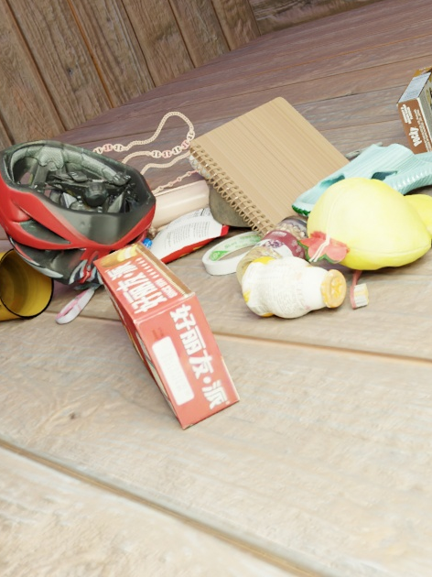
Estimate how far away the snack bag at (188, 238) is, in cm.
120.5
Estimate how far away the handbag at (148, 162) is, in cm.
130.6
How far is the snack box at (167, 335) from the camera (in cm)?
82.2
